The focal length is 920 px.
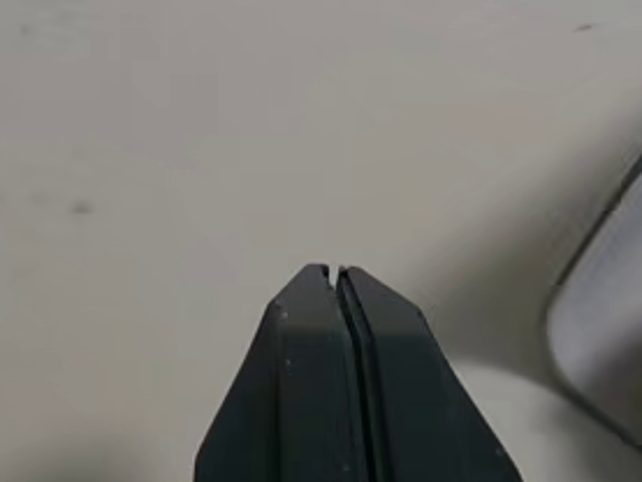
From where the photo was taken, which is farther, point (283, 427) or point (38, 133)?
point (38, 133)

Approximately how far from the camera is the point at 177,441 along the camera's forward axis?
6.24 inches

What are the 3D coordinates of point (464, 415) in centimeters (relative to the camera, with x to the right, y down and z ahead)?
(1.5, 1.8, 9.7)

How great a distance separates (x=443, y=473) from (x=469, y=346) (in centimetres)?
9.3

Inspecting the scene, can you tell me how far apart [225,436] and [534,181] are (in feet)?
0.435

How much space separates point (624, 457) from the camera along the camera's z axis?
0.168m

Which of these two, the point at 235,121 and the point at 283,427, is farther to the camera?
the point at 235,121

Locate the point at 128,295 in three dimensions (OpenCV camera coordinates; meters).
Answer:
(-0.038, 0.011, 0.179)

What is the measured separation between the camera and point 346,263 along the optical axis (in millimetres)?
189

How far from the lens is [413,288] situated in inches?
7.36

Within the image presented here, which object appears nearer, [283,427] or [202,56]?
[283,427]

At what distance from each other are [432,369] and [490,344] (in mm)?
81

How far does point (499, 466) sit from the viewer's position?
3.62 inches

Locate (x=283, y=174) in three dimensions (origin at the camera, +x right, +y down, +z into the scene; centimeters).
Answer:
(-0.9, -1.5, 20.5)

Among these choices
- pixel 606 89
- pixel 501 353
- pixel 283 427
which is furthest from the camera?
pixel 606 89

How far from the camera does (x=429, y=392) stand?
0.322 feet

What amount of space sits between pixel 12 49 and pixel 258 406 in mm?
162

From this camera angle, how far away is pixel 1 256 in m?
0.183

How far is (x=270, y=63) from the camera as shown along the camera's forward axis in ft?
0.757

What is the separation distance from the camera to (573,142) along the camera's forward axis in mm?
220

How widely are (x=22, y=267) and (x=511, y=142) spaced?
0.376ft

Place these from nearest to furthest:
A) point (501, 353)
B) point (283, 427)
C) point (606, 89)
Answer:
point (283, 427) → point (501, 353) → point (606, 89)

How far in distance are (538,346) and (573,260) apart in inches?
0.83
